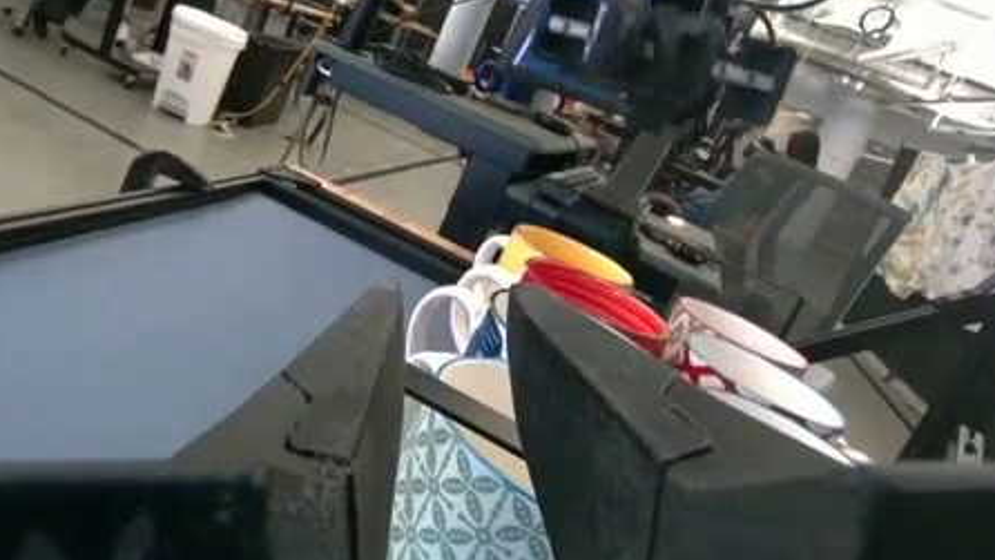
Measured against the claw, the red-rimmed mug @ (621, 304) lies right.
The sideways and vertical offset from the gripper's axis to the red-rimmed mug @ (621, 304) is 12 cm right and 15 cm down.
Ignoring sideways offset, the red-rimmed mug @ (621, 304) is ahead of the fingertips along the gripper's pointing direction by 28 cm.
